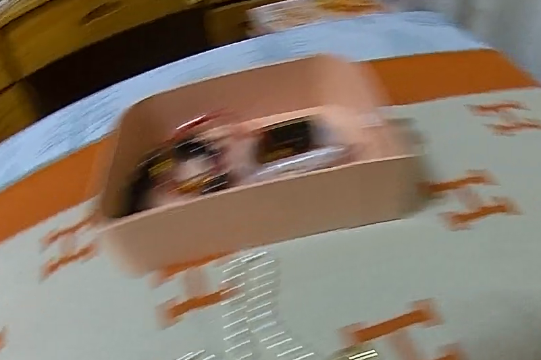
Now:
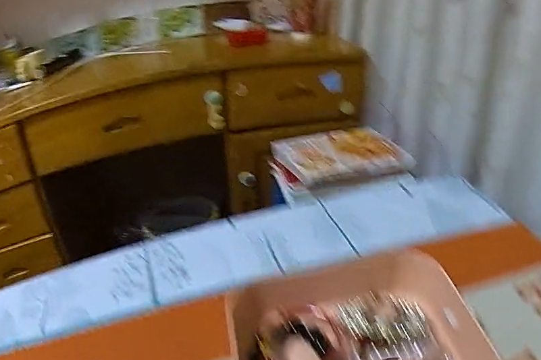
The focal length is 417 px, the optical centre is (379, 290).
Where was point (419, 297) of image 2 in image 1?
[340, 103]
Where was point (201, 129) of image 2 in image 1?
[181, 5]
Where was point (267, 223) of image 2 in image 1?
[204, 61]
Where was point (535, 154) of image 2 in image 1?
out of view
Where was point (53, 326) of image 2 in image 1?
out of view
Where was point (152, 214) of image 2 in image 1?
hidden
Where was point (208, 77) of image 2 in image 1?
out of view
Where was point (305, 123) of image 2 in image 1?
out of view
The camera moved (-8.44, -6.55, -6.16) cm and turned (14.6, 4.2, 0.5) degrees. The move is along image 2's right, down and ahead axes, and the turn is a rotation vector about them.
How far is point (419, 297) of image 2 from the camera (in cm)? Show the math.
Match in image 1: (340, 103)
Lens distortion: too large to triangulate
Depth ≈ 37.3 cm
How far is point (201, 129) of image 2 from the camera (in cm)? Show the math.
Match in image 1: (181, 5)
Lens distortion: too large to triangulate
Depth ≈ 84.1 cm
